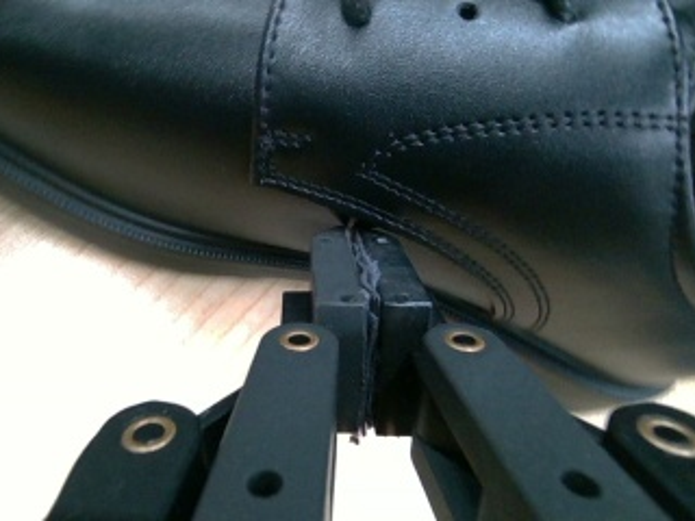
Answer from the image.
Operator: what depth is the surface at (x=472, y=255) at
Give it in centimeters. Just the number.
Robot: 11.2
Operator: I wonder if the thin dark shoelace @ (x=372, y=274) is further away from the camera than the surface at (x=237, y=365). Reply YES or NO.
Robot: NO
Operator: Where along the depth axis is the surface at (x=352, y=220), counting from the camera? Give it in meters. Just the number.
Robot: 0.110
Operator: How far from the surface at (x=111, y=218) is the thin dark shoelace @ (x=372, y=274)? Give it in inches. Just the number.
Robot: 3.1
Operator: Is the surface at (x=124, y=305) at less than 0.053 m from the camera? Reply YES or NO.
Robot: NO
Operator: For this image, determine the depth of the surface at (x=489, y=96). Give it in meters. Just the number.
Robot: 0.094
